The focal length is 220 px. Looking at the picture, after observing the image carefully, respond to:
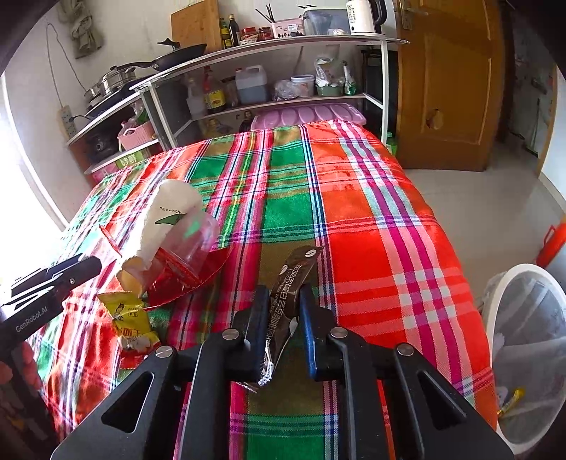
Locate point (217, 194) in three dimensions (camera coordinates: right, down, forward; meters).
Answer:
(-0.070, -0.048, 0.230)

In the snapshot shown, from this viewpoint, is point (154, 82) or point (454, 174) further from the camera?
point (454, 174)

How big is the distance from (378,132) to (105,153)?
1503 mm

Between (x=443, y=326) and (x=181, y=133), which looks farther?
(x=181, y=133)

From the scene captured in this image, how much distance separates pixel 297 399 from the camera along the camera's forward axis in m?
0.093

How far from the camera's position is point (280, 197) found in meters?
0.206

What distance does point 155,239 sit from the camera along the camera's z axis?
0.096 meters

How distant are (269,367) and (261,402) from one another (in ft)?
0.107

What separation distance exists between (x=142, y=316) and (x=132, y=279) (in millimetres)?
27

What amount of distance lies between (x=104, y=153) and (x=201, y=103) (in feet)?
2.127

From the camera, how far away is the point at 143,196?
0.261 m

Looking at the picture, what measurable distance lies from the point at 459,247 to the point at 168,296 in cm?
99.2

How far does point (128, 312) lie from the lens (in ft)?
0.365

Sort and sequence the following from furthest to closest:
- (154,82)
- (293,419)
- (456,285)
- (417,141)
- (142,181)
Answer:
(417,141) > (154,82) > (142,181) > (456,285) > (293,419)

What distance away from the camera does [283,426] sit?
84 mm

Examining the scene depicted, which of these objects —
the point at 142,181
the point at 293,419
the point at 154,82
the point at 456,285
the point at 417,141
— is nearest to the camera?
the point at 293,419

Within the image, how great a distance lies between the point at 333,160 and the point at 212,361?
0.231m

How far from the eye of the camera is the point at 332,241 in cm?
15.9

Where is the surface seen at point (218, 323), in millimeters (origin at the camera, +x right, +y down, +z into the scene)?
(-41, 56, 130)

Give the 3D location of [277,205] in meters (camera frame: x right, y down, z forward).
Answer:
(-0.004, -0.030, 0.198)

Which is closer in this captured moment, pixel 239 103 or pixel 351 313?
pixel 351 313

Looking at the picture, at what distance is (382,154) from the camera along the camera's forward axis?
239mm

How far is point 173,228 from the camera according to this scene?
115mm
